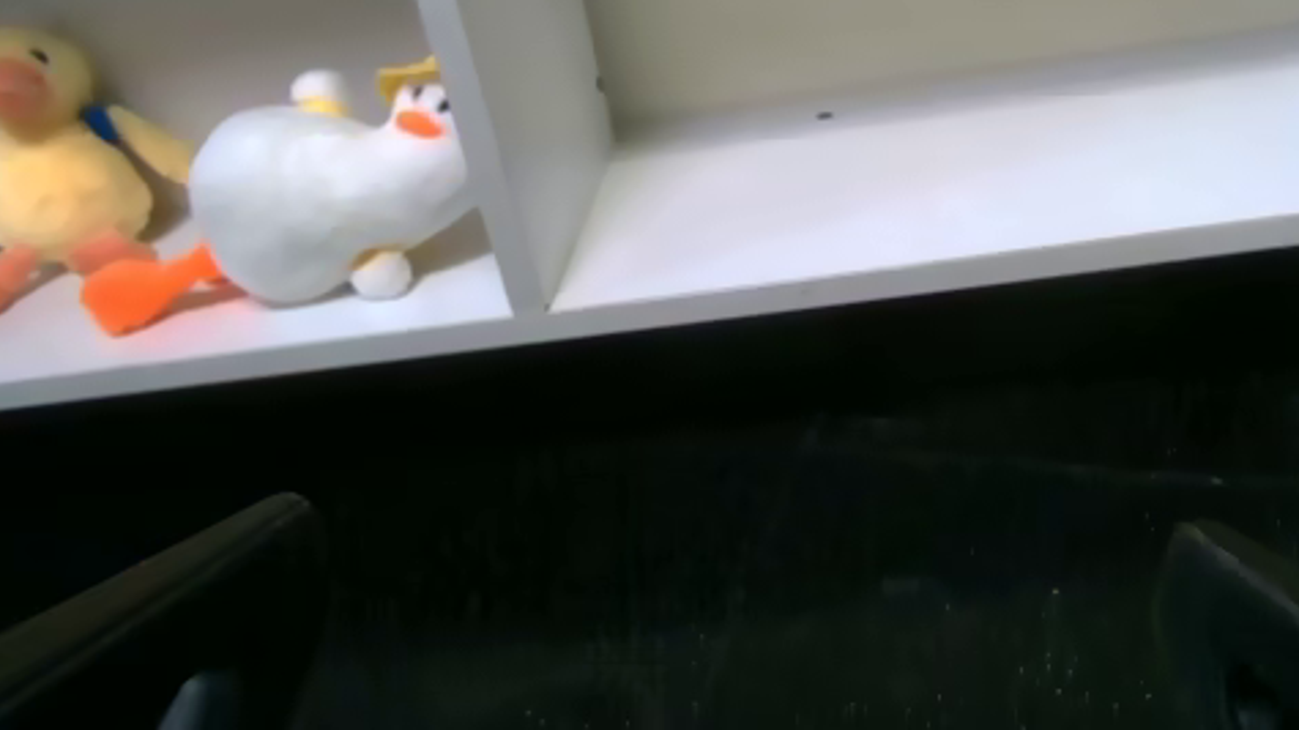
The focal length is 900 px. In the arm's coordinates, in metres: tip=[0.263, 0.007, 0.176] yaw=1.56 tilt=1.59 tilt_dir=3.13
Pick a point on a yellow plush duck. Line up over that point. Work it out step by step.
Yellow plush duck: at (50, 168)
Going straight down, the gripper lands: below the image
Offset right in the image ~ -0.330 m
Offset up in the image ~ 0.290 m
Image right, in the arm's axes = (cos(yaw), sin(yaw)) = (cos(1.56), sin(1.56)) = (0.011, 1.000)
Image up, in the arm's axes = (-sin(yaw), cos(yaw)) = (-1.000, 0.011)
Move = offset right * image right + offset up * image up = -0.330 * (0.011, 1.000) + 0.290 * (-1.000, 0.011) = (-0.294, -0.327) m
Goal = tip + move = (0.263, 0.007) + (-0.294, -0.327) = (-0.031, -0.320) m
Length of the move = sqrt((-0.294)**2 + (-0.327)**2) = 0.440 m
Lined up before moving (within 0.02 m)? 0.440 >= 0.02, so no
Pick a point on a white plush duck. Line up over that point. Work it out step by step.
White plush duck: at (329, 192)
Going straight down, the gripper lands: below the image
Offset right in the image ~ -0.167 m
Offset up in the image ~ 0.223 m
Image right, in the arm's axes = (cos(yaw), sin(yaw)) = (cos(1.56), sin(1.56)) = (0.011, 1.000)
Image up, in the arm's axes = (-sin(yaw), cos(yaw)) = (-1.000, 0.011)
Move = offset right * image right + offset up * image up = -0.167 * (0.011, 1.000) + 0.223 * (-1.000, 0.011) = (-0.225, -0.165) m
Goal = tip + move = (0.263, 0.007) + (-0.225, -0.165) = (0.038, -0.158) m
Length of the move = sqrt((-0.225)**2 + (-0.165)**2) = 0.279 m
Lined up before moving (within 0.02 m)? 0.279 >= 0.02, so no
